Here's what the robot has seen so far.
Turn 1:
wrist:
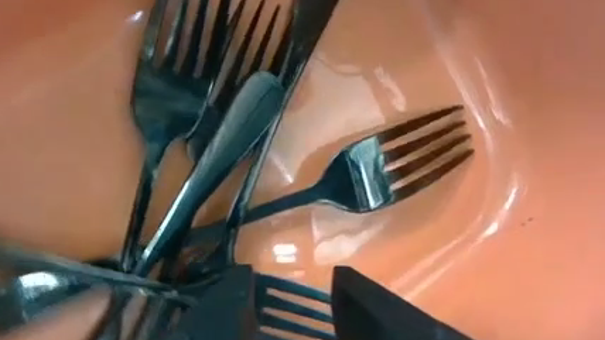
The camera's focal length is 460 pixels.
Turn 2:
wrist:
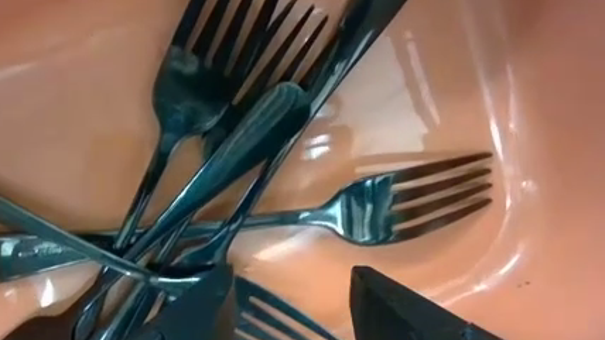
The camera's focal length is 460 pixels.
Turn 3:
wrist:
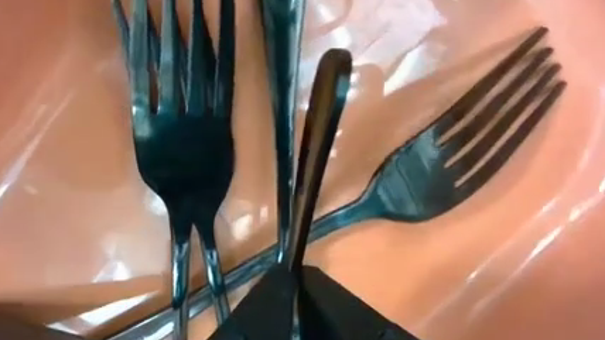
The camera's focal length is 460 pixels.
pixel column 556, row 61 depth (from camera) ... 13.9cm.
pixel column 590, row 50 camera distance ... 13.9cm.
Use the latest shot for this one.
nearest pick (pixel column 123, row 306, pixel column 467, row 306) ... Pixel column 123, row 306.
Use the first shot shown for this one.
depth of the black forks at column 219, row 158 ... 15.7cm.
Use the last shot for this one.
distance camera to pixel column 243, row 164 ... 13.0cm.
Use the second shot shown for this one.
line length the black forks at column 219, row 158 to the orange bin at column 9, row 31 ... 7.6cm.
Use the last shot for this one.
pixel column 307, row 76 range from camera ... 12.6cm.
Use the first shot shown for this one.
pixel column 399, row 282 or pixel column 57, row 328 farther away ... Pixel column 399, row 282.
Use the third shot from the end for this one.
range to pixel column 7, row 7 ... 12.1cm.
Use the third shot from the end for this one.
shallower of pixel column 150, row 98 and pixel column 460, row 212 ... Pixel column 150, row 98.
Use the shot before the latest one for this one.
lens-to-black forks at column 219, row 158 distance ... 15.4cm.
